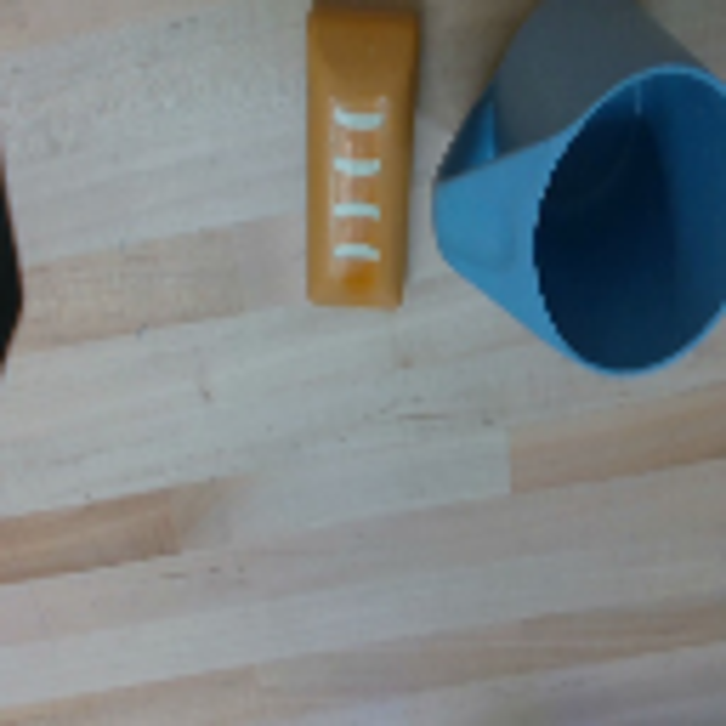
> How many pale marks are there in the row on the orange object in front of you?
Four marks
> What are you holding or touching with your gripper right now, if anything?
I can't see my gripper holding or touching anything in this view.
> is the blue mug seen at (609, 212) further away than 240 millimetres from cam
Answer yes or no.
yes
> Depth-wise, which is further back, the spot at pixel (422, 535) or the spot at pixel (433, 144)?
the spot at pixel (422, 535)
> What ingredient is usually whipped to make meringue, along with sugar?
Egg whites
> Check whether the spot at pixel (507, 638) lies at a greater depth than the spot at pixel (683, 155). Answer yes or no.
yes
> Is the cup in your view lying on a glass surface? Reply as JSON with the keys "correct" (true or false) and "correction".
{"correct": false, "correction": "The surface is wooden, not glass."}
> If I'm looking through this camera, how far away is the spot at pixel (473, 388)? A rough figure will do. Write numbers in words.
three hundred ninety-six millimetres
